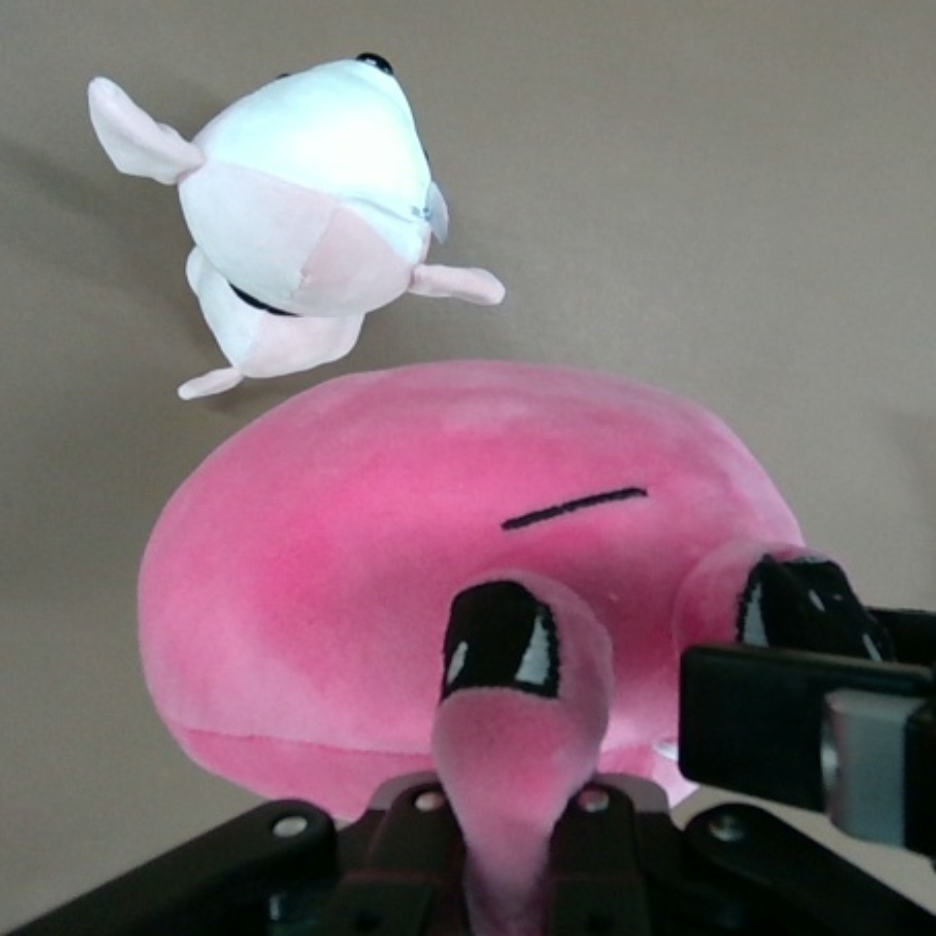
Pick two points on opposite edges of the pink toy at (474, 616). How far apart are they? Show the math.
Real size ≈ 12.7 cm
Opposite edges: (267, 793), (709, 416)
Size in the image = √((709 - 267)² + (793 - 416)²) = 581 px
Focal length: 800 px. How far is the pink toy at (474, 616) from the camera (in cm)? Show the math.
Depth = focal length · real size / size in the image = 800 · 12.7 / 581 = 17.5 cm
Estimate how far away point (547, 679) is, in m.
0.12
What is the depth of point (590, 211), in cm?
52.6
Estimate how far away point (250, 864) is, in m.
0.10
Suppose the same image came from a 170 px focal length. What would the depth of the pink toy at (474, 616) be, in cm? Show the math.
Depth = focal length · real size / size in the image = 170 · 12.7 / 581 = 3.7 cm
